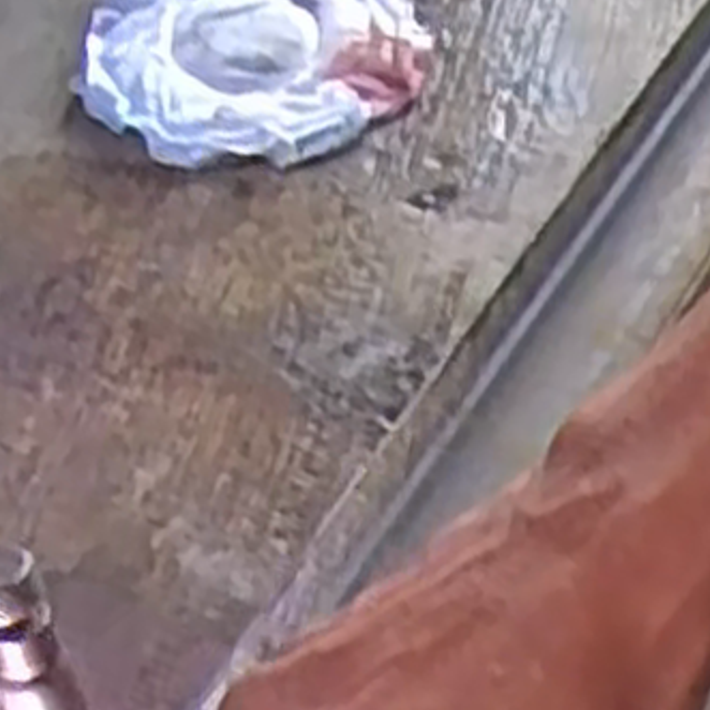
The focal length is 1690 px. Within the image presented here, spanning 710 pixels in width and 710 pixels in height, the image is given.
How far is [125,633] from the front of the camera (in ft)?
2.17

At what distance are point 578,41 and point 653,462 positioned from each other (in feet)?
2.08

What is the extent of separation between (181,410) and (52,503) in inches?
2.70

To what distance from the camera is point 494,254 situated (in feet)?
2.62

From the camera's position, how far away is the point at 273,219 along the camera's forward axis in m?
0.82

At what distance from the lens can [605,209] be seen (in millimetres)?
794

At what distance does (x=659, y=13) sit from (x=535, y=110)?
0.11 meters

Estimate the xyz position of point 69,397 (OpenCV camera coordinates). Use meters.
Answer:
(-0.125, 0.020, 0.756)

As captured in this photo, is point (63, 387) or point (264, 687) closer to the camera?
point (264, 687)

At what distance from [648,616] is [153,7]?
668mm

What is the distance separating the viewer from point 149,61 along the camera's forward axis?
0.88 metres

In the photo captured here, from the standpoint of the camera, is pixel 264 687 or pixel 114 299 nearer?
pixel 264 687

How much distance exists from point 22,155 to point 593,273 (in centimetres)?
30.0

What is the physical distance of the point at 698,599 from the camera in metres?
0.30

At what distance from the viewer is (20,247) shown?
2.707 ft

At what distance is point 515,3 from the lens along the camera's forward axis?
937 mm

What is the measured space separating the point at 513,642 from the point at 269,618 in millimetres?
329

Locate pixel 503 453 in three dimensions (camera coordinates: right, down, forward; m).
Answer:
(0.061, 0.041, 0.700)

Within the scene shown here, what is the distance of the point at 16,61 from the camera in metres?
0.93

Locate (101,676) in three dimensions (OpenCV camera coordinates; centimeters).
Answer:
(-9.8, 12.4, 64.9)
